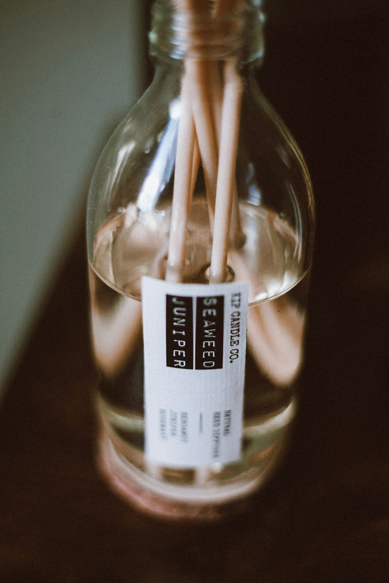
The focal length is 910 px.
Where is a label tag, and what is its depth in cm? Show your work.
Location: (194, 370)
Edge pixels: (192, 467), (194, 283)
Apparent size = sqrt((194 - 192)^2 + (467 - 283)^2) = 184 px
Actual size: about 5.0 cm
Depth = focal length * actual size / apparent size = 910 * 5.0 / 184 = 24.7 cm
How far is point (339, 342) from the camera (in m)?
0.333
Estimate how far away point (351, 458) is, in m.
0.288
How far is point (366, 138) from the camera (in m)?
0.355
